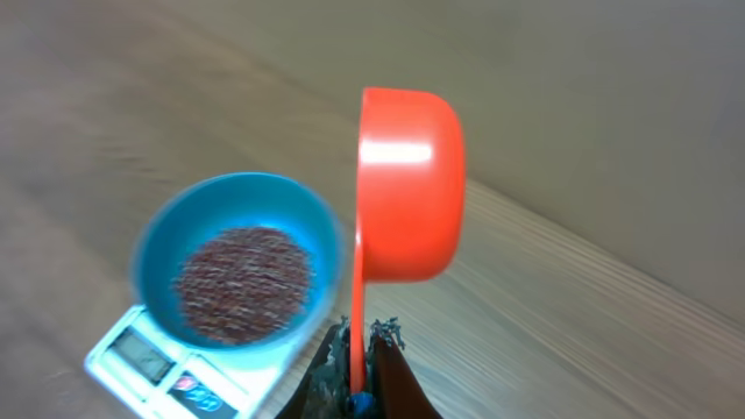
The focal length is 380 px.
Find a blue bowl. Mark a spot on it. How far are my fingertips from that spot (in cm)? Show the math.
Where the fingertips would meet: at (368, 346), depth ≈ 9.5 cm
Blue bowl: at (236, 199), depth ≈ 37.0 cm
Ahead = object depth − fingertip depth = 37.0 − 9.5 = 27.5 cm
Right of the fingertips ≈ -13.0 cm
Down from the fingertips ≈ -4.3 cm
Straight-line distance = √(ahead² + right² + down²) = √(27.5² + (-13.0)² + (-4.3)²) = 30.7 cm
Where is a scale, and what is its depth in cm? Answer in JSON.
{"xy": [175, 380], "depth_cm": 33.5}
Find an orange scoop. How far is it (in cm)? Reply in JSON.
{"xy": [412, 161], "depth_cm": 9.6}
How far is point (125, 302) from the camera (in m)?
0.388
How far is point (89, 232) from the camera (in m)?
0.430
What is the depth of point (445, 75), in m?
0.446
